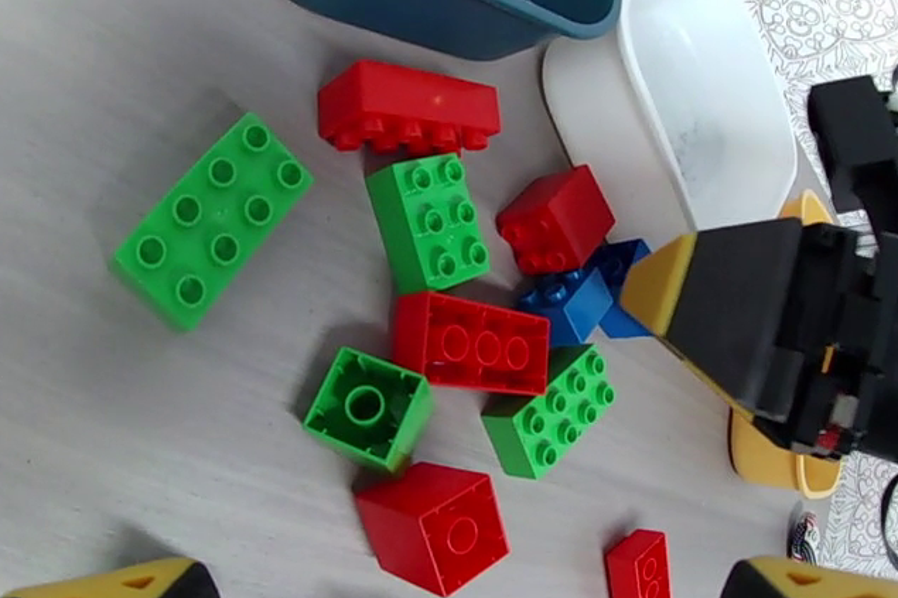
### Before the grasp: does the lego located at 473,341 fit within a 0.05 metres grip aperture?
yes

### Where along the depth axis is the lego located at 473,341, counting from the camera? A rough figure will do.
about 0.22 metres

